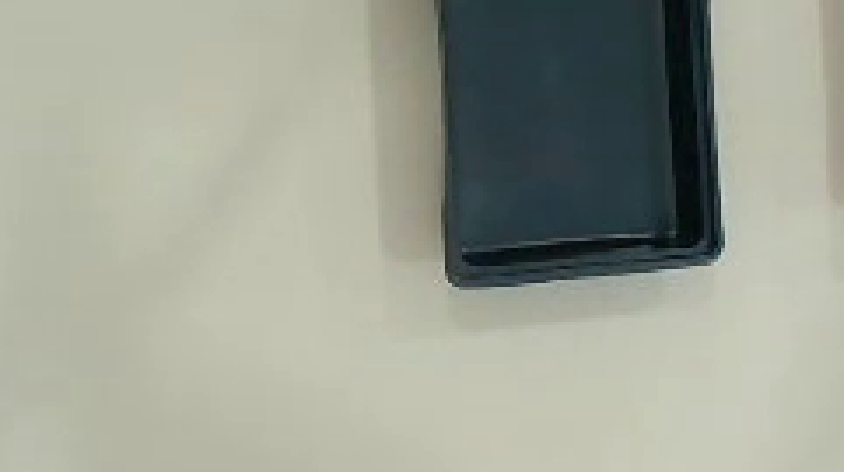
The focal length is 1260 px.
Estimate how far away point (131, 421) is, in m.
0.556
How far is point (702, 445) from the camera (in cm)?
64.8
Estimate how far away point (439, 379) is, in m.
0.600
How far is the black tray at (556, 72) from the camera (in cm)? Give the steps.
True size ≈ 12.8 cm
Edges: (446, 79), (708, 64)
Apparent size = √((708 - 446)² + (79 - 64)²) = 262 px
Distance from the camera = focal length × true size / apparent size = 1260 × 12.8 / 262 = 61.6 cm
